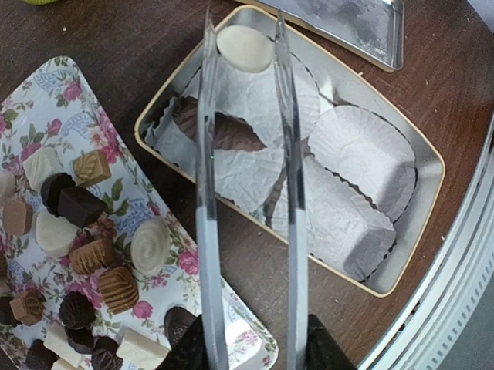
(1) True or false: from the camera, it is false that the cream-white chocolate seen at [245, 48] is right of the brown chocolate seen at [94, 257]?
Solution: false
(2) If a waterline drawn on the image rose steadily from its bottom edge, which of the cream-white chocolate seen at [245, 48] or the brown chocolate seen at [94, 257] would it reach first?
Solution: the brown chocolate
(3) After rotating the photo 90 degrees counterclockwise, is the brown chocolate seen at [94, 257] lower or higher than the cream-white chocolate seen at [245, 48]?
Solution: lower
(4) Which of the image's two halves, left or right, should you print if you want the part of the floral tray seen at [46, 85] in the print?
Solution: left
(5) If this photo were flipped left to right, which half would the part of the floral tray seen at [46, 85] appear in, left or right?
Solution: right
